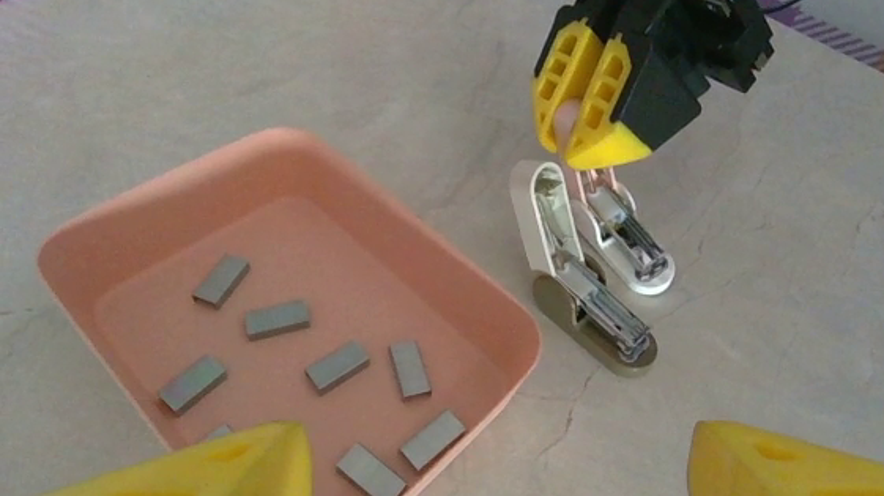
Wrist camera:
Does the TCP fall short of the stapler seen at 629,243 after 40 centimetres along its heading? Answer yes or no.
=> no
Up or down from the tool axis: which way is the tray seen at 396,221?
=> down
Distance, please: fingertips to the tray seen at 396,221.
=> about 20.5 centimetres
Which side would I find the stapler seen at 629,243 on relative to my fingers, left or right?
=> right
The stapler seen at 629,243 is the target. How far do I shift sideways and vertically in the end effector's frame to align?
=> right by 7.2 centimetres / down by 8.5 centimetres
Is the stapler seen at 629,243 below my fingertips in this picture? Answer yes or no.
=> no
